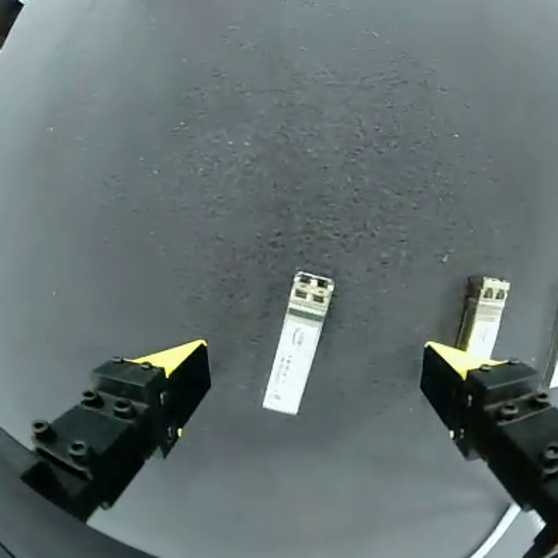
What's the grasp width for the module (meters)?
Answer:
0.014 m
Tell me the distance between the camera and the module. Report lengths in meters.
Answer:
0.102 m
